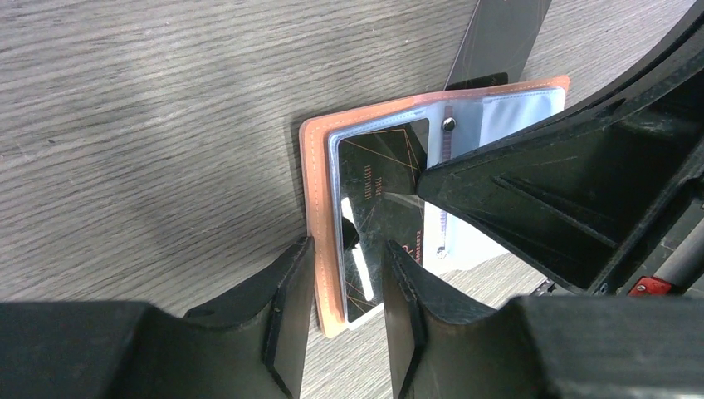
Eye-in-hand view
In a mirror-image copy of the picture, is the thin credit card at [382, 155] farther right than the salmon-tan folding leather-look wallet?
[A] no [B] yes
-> B
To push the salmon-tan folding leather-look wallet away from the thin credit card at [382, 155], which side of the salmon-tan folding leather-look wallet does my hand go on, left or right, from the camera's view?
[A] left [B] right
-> A
